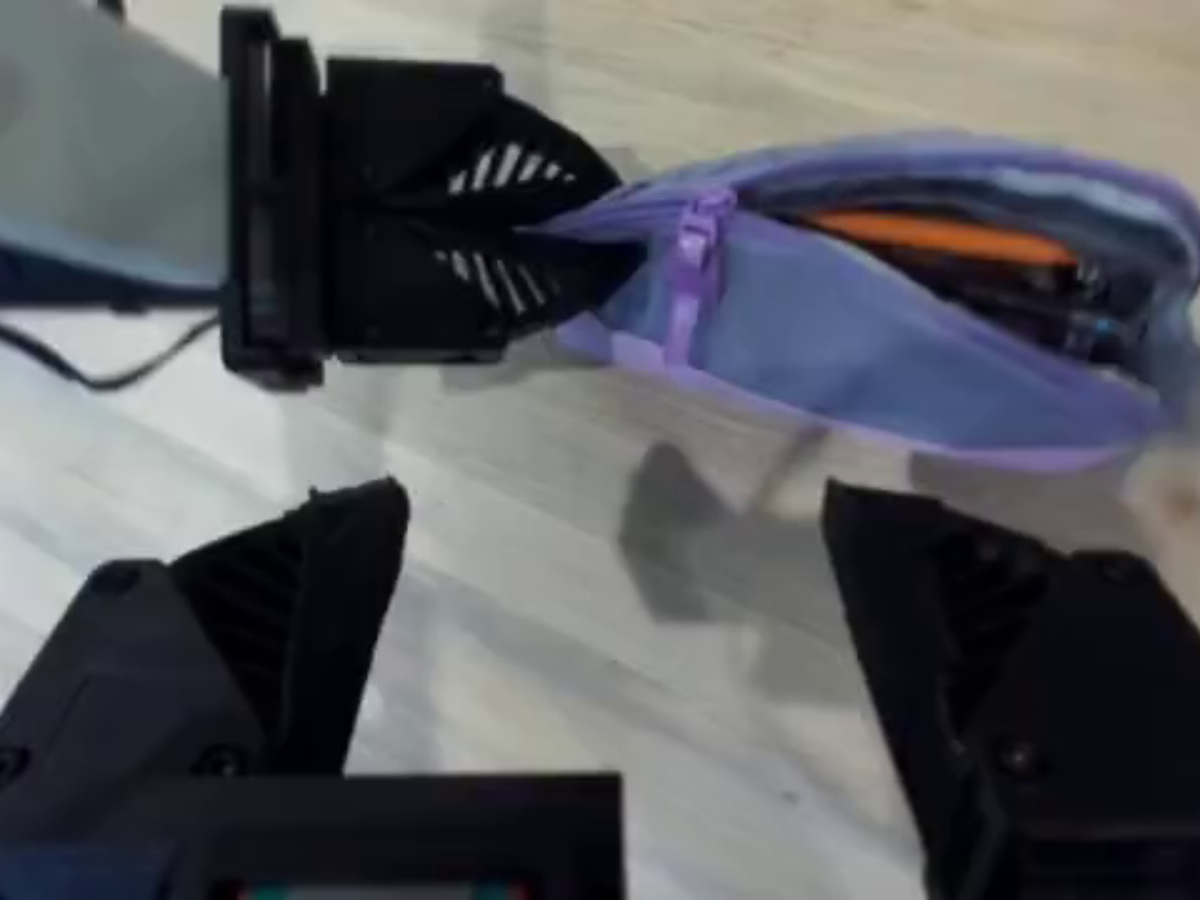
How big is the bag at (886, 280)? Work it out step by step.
Actual size ≈ 19.8 cm
Opposite edges: (555, 219), (1194, 338)
Size in the image = √((1194 − 555)² + (338 − 219)²) = 650 px
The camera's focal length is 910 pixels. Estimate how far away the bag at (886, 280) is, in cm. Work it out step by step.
Distance from the camera = focal length × actual size / size in the image = 910 × 19.8 / 650 = 27.7 cm
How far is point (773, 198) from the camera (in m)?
0.271
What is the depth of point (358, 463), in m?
0.429
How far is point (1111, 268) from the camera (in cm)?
28.0
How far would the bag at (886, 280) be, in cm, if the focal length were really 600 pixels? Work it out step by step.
Distance from the camera = focal length × actual size / size in the image = 600 × 19.8 / 650 = 18.3 cm
